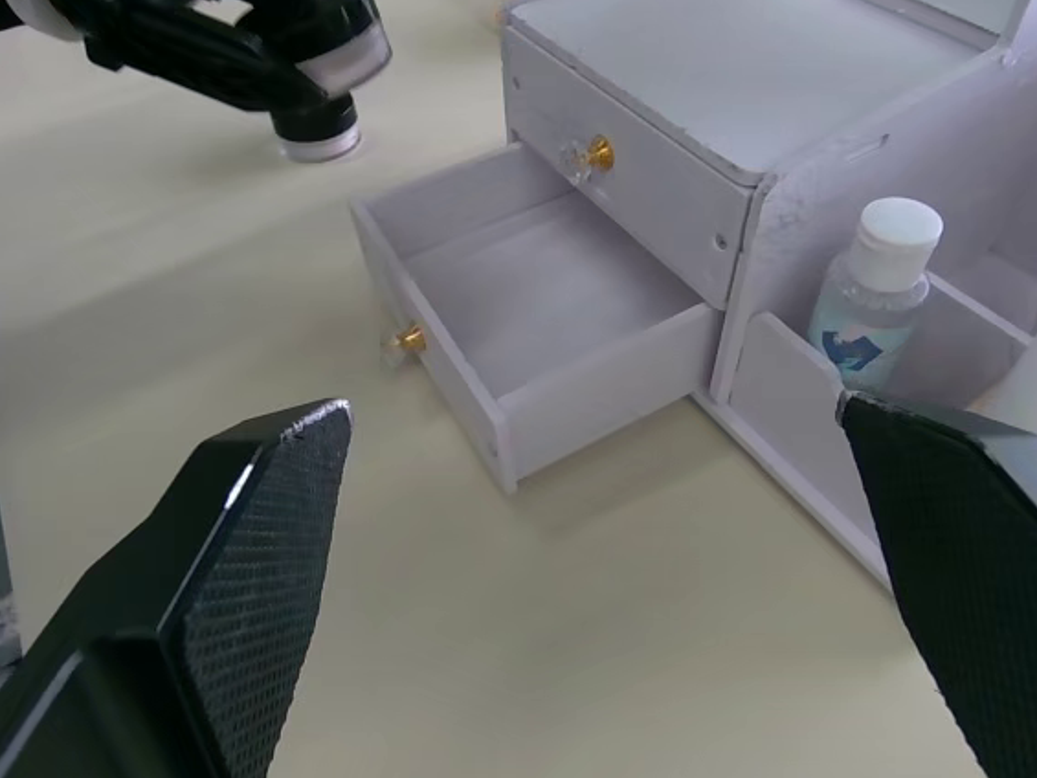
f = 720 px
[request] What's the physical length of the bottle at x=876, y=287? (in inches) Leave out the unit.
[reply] 2.2
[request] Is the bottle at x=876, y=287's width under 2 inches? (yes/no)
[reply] yes
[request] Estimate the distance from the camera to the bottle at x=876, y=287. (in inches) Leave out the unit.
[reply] 8.6
